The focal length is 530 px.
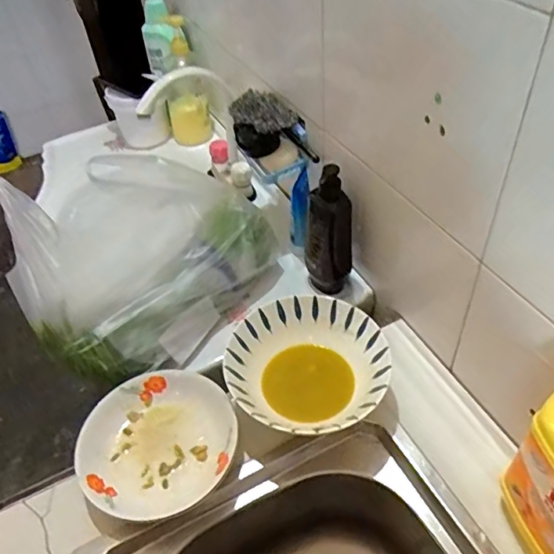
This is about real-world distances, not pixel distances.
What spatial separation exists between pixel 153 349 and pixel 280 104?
0.426m

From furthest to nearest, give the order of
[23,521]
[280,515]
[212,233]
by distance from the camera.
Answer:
1. [212,233]
2. [280,515]
3. [23,521]

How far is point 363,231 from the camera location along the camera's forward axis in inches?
32.30

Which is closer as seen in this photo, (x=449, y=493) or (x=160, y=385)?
(x=449, y=493)

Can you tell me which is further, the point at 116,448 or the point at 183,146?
the point at 183,146

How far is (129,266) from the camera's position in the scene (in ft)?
2.506

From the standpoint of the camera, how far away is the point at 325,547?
2.329 feet

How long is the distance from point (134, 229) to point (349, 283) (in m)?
0.336

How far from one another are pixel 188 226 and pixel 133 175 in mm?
109

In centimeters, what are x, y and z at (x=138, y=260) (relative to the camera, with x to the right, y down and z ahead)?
(-20.4, -2.4, 77.3)

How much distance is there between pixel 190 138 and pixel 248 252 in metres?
0.506

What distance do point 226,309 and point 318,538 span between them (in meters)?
0.349

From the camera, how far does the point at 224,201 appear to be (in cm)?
81.3

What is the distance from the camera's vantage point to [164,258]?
795mm

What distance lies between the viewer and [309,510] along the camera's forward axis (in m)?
0.715

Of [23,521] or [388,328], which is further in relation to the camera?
[388,328]

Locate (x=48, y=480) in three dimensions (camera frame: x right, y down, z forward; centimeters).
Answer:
(-27.7, 24.7, 63.7)

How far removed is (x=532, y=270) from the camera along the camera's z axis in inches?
23.67

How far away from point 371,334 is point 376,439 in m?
0.130

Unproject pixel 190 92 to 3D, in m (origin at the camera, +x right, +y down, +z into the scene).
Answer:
(-0.181, -0.384, 1.097)

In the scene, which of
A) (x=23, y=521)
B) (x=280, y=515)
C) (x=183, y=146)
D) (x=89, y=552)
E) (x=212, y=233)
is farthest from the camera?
(x=183, y=146)

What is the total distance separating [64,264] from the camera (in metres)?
0.652

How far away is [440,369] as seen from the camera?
0.714 meters
